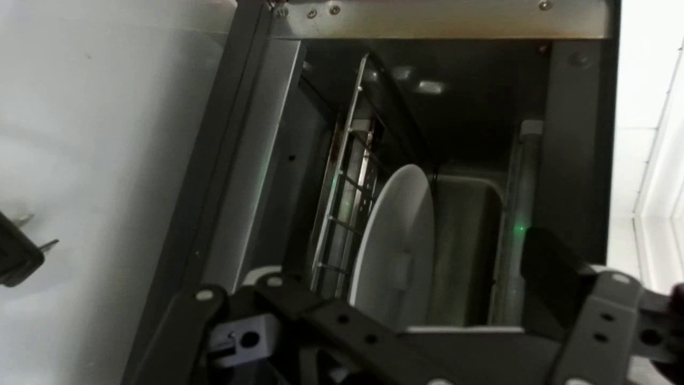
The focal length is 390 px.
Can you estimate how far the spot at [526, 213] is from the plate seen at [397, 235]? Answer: about 83 millimetres
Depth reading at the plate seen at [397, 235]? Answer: about 271 millimetres
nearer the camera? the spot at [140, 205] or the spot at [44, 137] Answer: the spot at [44, 137]
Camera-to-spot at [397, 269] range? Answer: about 274 millimetres
